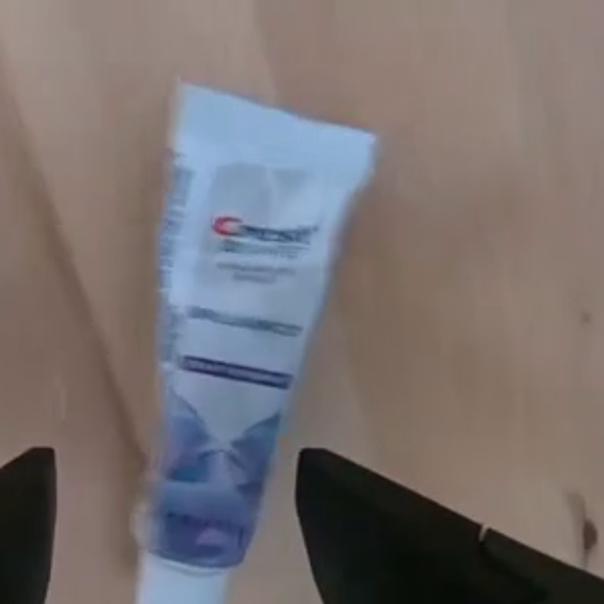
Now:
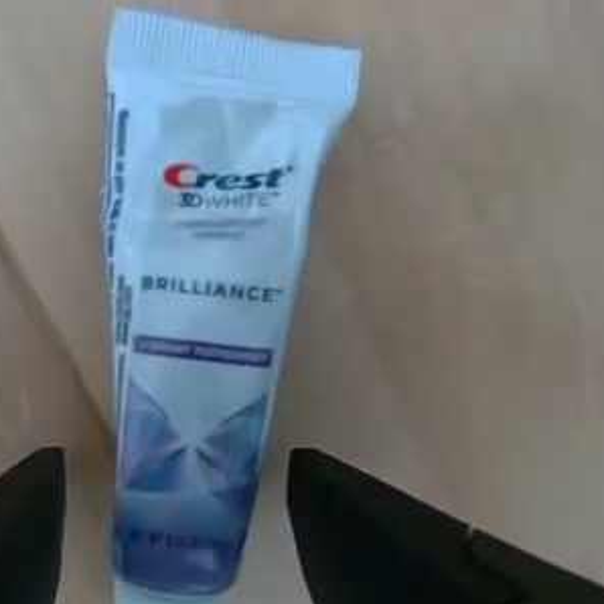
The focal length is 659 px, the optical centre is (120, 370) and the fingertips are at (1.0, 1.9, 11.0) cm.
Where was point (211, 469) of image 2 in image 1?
[236, 467]
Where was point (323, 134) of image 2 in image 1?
[342, 202]
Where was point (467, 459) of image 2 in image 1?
[420, 474]
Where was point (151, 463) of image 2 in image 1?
[187, 459]
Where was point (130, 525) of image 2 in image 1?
[167, 509]
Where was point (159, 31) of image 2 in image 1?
[220, 106]
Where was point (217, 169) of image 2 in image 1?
[257, 223]
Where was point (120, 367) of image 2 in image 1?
[164, 380]
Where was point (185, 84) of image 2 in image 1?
[238, 151]
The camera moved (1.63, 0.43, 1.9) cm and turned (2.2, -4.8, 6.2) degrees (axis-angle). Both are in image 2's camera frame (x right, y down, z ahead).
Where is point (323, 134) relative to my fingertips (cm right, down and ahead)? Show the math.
Match in image 1: (342, 202)
Lens distortion: small
Corrected for the turn = (342, 202) rotated by (-2.2, 4.8, -6.2) degrees = (384, 197)
Disparity in y = 197 - 134 = 63 px
Pixels from centre = 197 - 370 = -173 px
Depth = (focal length · move down - pixels from centre · move ahead) / disparity = (659 · 0.43 - (-173) · 1.9) / 63 = (283.37 - (-328.7)) / 63 = 612.07 / 63 = 9.7 cm
Right of the camera = (x - centre x) · depth / focal length = (323 - 120) · 9.7 / 659 = 3.0 cm
Down from the camera = (y - centre y) · depth / focal length = (134 - 370) · 9.7 / 659 = -3.5 cm
From the fingertips = (right, down, depth) - fingertips = (3.0, -3.5, 9.7) - (1.0, 1.9, 11.0) = (2.0, -5.4, -1.3) cm
Would the fingertips close on that exact spot? no
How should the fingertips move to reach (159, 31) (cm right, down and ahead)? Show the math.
Match in image 1: (220, 106)
Lens distortion: small
Corrected for the turn = (220, 106) rotated by (-2.2, 4.8, -6.2) degrees = (247, 119)
Disparity in x = 247 - 159 = 88 px
Pixels from centre = 247 - 120 = 127 px
Depth = (focal length · move right - pixels from centre · move ahead) / disparity = (659 · 1.63 - 127 · 1.9) / 88 = (1074.17 - 241.3) / 88 = 832.87 / 88 = 9.5 cm
Right of the camera = (x - centre x) · depth / focal length = (159 - 120) · 9.5 / 659 = 0.6 cm
Down from the camera = (y - centre y) · depth / focal length = (31 - 370) · 9.5 / 659 = -4.9 cm
From the fingertips = (right, down, depth) - fingertips = (0.6, -4.9, 9.5) - (1.0, 1.9, 11.0) = (-0.4, -6.8, -1.5) cm
Would the fingertips close on that exact spot? no
